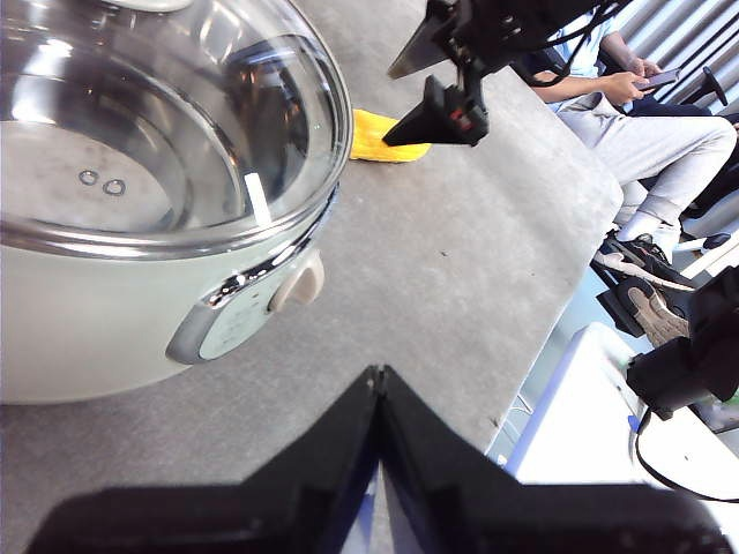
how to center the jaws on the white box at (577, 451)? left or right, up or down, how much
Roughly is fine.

16 centimeters right; 22 centimeters down

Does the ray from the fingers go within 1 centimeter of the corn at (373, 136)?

No

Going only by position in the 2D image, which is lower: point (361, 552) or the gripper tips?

Point (361, 552)

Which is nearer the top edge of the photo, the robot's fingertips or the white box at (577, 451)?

The robot's fingertips

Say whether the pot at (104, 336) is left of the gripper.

Yes

